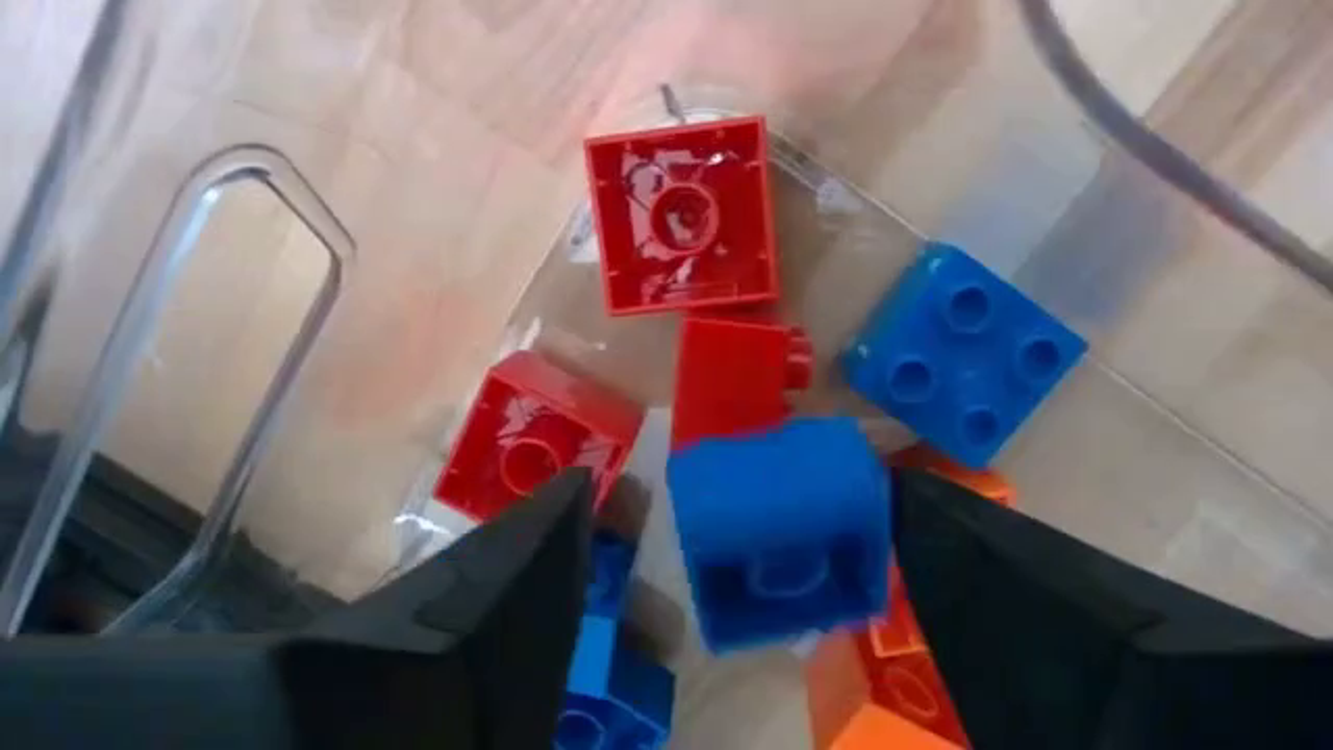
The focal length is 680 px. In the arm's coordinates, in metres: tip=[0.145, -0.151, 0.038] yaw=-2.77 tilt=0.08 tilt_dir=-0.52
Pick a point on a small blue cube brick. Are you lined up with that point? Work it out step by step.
Small blue cube brick: pixel (777, 528)
Where the gripper would land: (734, 499)
Offset right in the picture: about 0.007 m
Offset up in the picture: about 0.001 m
Picture right, in the arm's axes = (cos(yaw), sin(yaw)) = (cos(-2.77), sin(-2.77)) = (-0.932, -0.363)
Picture up, in the arm's axes = (-sin(yaw), cos(yaw)) = (0.363, -0.932)
Move = offset right * picture right + offset up * picture up = 0.007 * (-0.932, -0.363) + 0.001 * (0.363, -0.932) = (-0.006, -0.003) m
Goal = tip + move = (0.145, -0.151) + (-0.006, -0.003) = (0.139, -0.154) m
Distance to move = sqrt((-0.006)^2 + (-0.003)^2) = 0.007 m
Lined up (within 0.02 m)? 0.007 < 0.02, so yes
